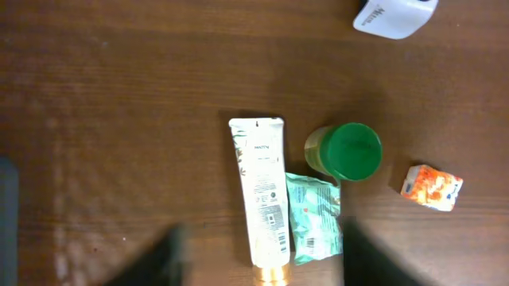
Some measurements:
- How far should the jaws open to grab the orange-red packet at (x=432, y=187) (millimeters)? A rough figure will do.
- About 52 mm.
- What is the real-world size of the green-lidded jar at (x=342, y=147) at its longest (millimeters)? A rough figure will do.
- About 97 mm.
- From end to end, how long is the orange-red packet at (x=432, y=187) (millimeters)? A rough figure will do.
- About 75 mm.
